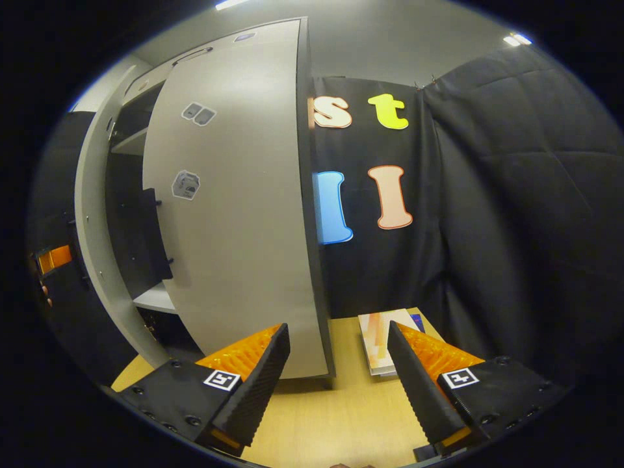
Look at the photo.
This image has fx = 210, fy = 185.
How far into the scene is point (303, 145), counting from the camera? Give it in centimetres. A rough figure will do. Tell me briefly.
About 26 centimetres.
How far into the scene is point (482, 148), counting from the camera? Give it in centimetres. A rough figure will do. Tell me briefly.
About 53 centimetres.
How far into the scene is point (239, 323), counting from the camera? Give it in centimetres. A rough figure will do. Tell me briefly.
About 33 centimetres.
